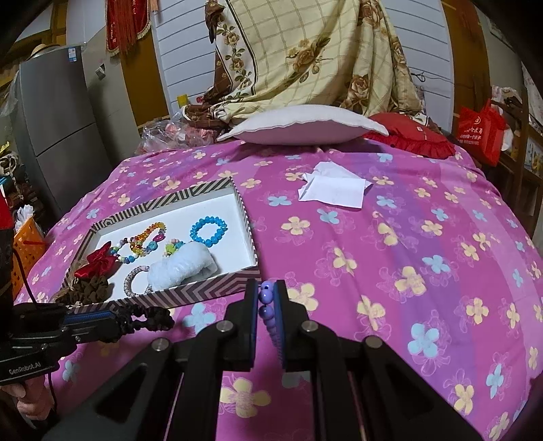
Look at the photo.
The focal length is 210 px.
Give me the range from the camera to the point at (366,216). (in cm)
28.2 cm

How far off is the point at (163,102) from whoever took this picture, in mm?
1064 mm

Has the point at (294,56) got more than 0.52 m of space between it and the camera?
yes

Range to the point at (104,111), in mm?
1157 mm

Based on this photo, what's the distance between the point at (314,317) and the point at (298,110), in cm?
48.7 cm

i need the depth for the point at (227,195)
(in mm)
393 mm

